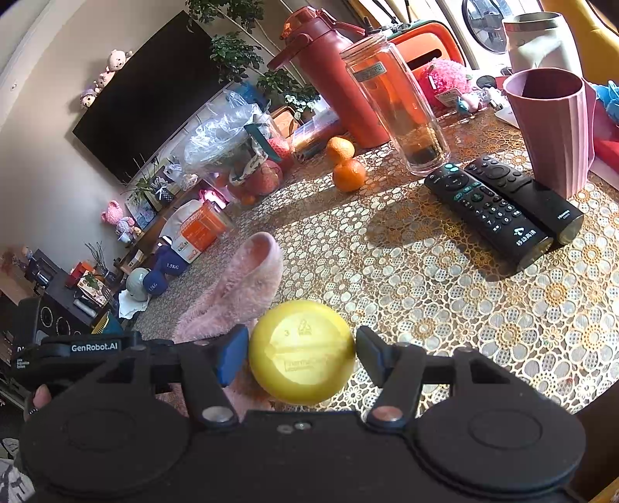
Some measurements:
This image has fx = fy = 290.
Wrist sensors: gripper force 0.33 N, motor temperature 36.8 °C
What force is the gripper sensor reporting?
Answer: 0.33 N
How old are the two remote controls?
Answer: I can't tell their age from a photo.
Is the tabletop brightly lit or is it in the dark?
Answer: It's brightly lit, with strong light casting clear shadows across it.
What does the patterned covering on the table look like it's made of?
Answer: It looks like a lacy openwork covering, perhaps plastic or crocheted fabric.
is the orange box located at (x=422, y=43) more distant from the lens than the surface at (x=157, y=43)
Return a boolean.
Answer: False
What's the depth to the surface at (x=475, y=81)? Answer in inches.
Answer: 13.7 in
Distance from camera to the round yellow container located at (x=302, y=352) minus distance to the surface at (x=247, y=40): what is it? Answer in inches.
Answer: -49.6 in
